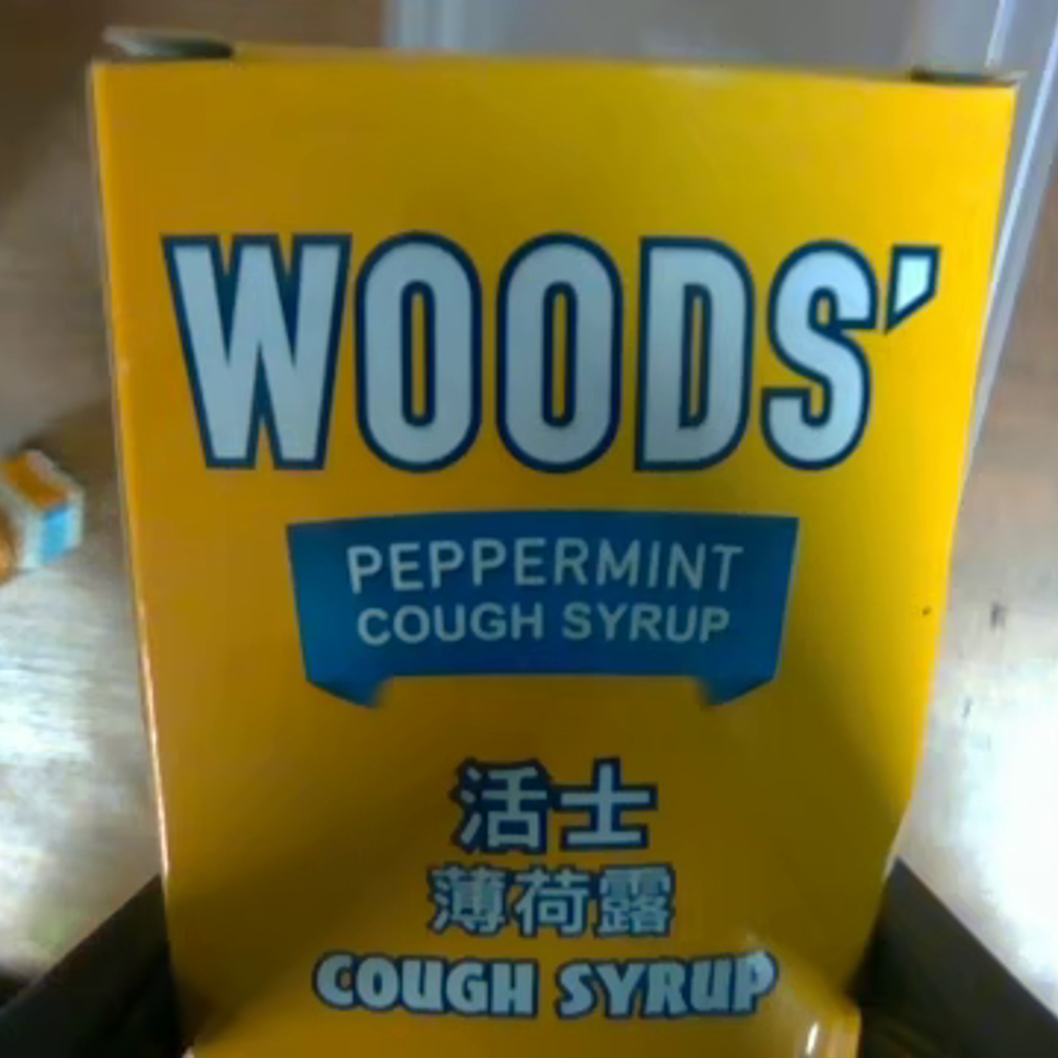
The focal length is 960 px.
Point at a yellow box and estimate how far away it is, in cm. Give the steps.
Position in the image: (551, 307)
Edge pixels: (133, 553), (947, 553)
Size in pixels = 947 - 133 = 814 px
Real size ~ 5.3 cm
Depth = focal length * real size / size in pixels = 960 * 5.3 / 814 = 6.3 cm
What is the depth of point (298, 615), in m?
0.062
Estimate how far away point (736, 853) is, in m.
0.065
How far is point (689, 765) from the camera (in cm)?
6.4
